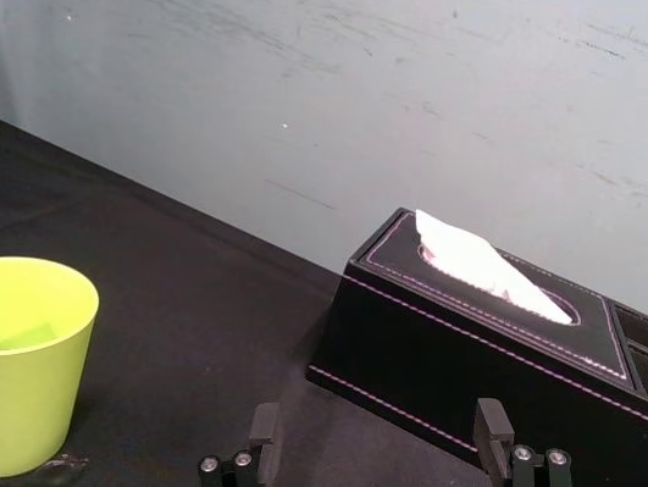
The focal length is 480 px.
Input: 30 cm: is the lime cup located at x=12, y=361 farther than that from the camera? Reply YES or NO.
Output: NO
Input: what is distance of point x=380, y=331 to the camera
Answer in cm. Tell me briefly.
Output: The z-distance from the camera to point x=380, y=331 is 28.7 cm.
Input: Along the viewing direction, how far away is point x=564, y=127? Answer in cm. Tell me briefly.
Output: Along the camera's viewing axis, point x=564, y=127 is 57.2 cm out.
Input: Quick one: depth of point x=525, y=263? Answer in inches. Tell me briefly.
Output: In this image, the depth of point x=525, y=263 is roughly 14.0 in.
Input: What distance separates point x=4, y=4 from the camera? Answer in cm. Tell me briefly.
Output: Seen from the camera, point x=4, y=4 lies at a depth of 82.2 cm.
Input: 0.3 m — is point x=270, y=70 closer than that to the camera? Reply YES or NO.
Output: NO
